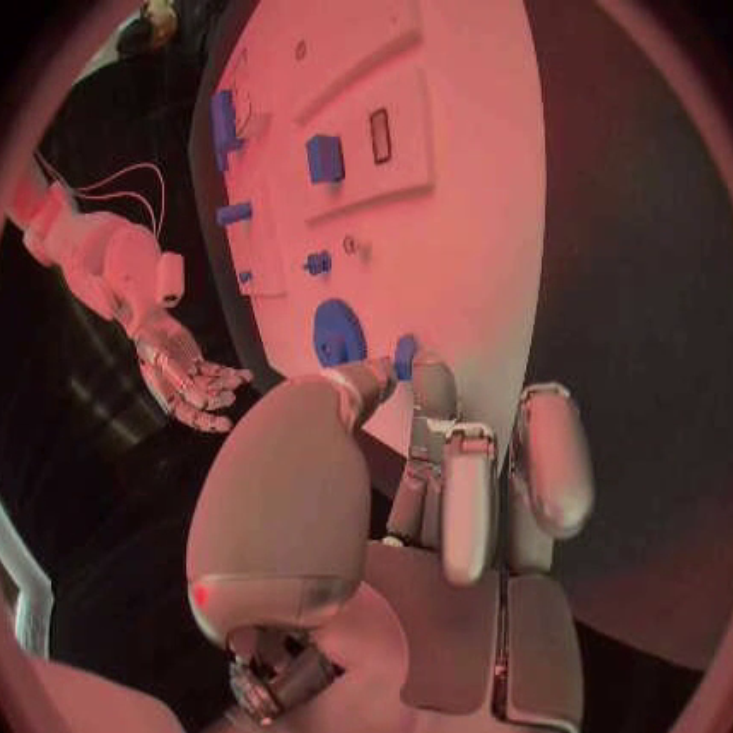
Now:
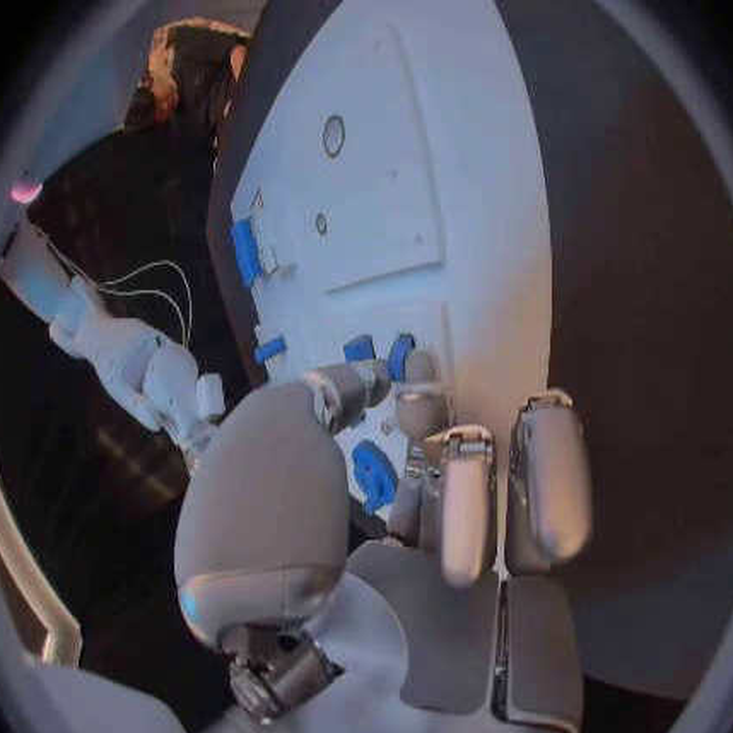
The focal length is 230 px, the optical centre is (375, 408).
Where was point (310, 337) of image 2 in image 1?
[277, 187]
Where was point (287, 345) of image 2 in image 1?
[254, 212]
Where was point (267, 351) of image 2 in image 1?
[230, 213]
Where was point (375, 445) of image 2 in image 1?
[339, 297]
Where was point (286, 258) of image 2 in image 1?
[262, 106]
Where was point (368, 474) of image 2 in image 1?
[328, 333]
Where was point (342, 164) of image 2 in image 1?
out of view
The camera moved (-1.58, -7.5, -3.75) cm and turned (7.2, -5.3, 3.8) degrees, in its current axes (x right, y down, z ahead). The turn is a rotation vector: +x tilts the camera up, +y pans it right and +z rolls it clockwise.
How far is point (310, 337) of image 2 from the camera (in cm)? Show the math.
Match in image 1: (277, 187)
Lens distortion: too large to triangulate
Depth ≈ 22.6 cm
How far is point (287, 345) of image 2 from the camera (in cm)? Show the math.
Match in image 1: (254, 212)
Lens distortion: too large to triangulate
Depth ≈ 26.7 cm
